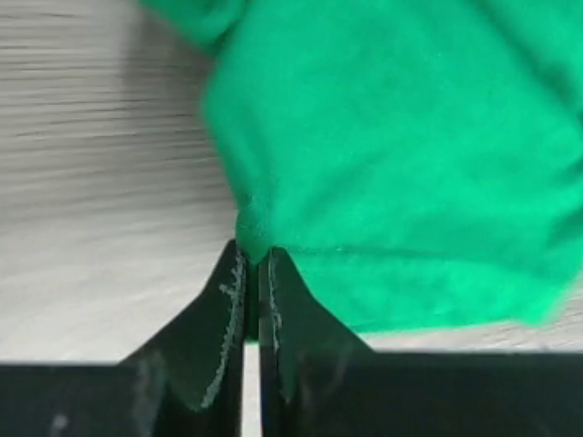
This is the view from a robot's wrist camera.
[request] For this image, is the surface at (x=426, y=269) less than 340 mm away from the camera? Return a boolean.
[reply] True
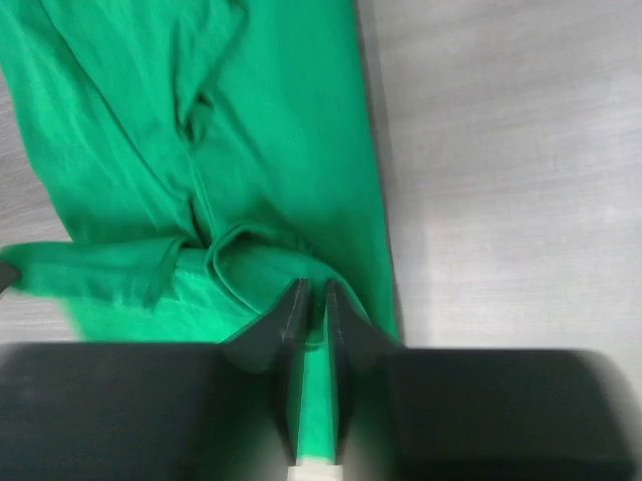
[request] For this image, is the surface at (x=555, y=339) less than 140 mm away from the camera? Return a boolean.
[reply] False
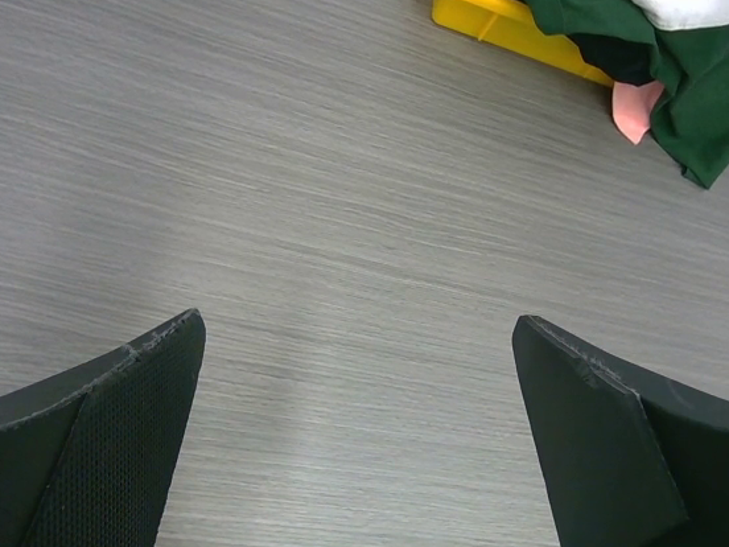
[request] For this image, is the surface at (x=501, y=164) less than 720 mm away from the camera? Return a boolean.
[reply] True
